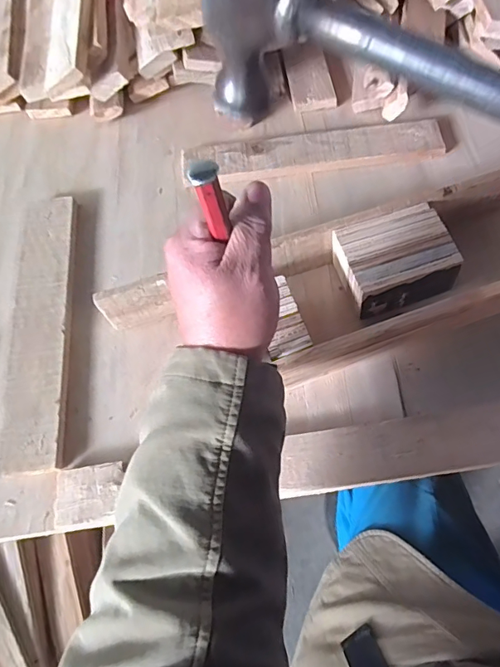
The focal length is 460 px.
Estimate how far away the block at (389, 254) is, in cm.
53.0
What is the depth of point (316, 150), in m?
0.628
